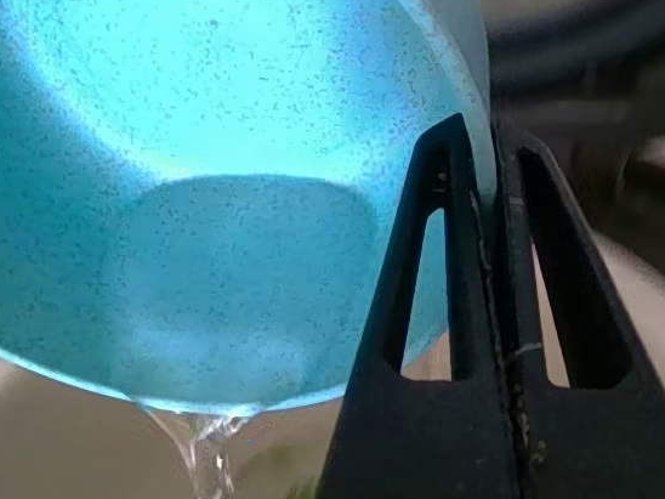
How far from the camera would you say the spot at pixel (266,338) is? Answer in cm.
Around 15.0cm

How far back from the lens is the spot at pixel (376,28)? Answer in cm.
Around 14.7cm

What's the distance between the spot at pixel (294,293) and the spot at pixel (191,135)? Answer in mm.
Around 41mm

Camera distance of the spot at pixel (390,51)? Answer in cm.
Around 14.9cm

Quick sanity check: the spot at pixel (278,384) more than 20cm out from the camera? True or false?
False

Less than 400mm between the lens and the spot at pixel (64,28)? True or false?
True

